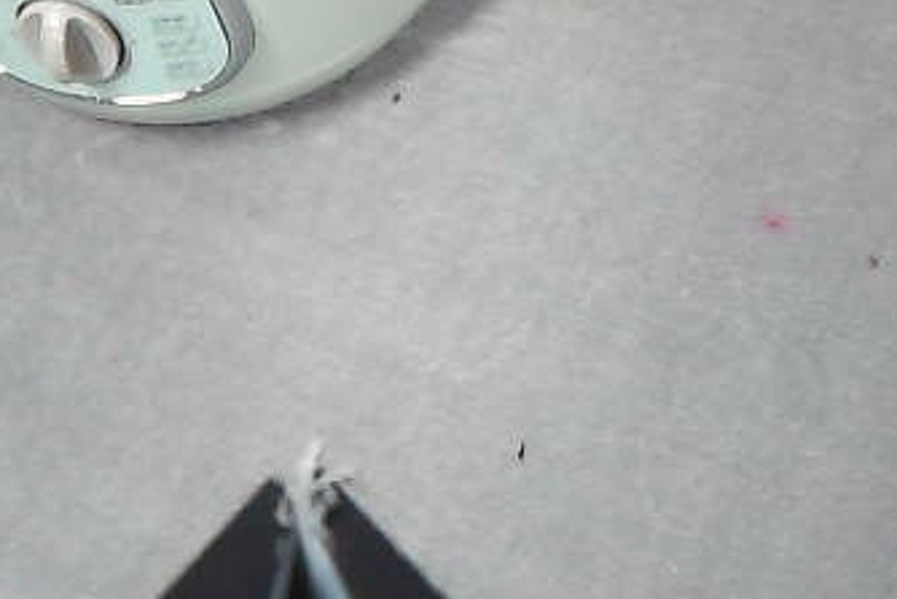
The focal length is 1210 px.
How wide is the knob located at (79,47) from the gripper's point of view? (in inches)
1.5 in
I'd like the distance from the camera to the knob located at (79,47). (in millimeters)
440 mm
